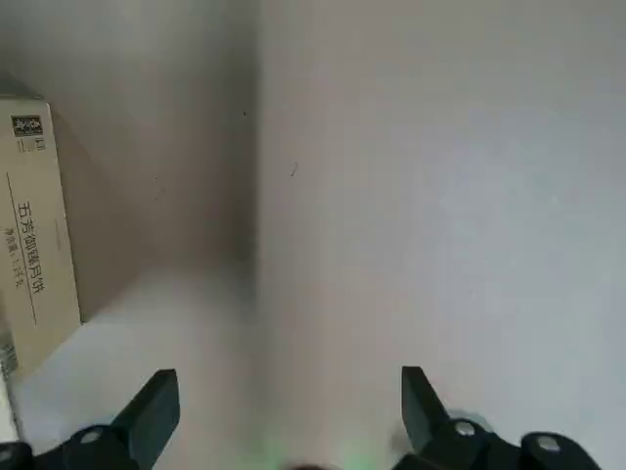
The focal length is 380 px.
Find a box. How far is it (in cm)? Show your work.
Position in the image: (37, 286)
Endpoints: (40, 98), (40, 363)
Size in the image = 363 - 98 = 265 px
True size ≈ 35.4 cm
Distance from the camera = focal length · true size / size in the image = 380 · 35.4 / 265 = 50.8 cm
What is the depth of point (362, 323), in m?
0.597
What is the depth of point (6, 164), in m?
0.434
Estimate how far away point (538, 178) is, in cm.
51.9
